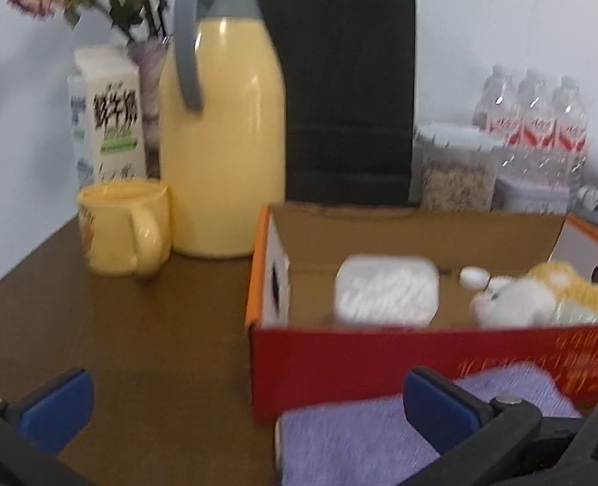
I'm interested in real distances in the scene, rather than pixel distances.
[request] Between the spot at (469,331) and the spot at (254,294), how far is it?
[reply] About 12.4 cm.
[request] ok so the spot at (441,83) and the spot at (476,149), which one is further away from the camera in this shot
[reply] The spot at (441,83) is the farther one.
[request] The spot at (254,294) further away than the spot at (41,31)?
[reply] no
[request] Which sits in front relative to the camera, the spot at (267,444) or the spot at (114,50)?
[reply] The spot at (267,444) sits closer.
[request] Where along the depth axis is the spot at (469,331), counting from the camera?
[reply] Maybe 25.1 cm.
